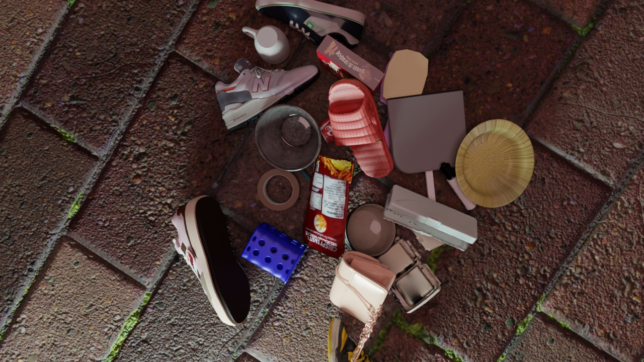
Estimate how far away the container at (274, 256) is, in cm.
100.8
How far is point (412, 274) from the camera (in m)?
0.955
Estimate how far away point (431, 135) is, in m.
0.974
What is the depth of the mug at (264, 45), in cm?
98.3
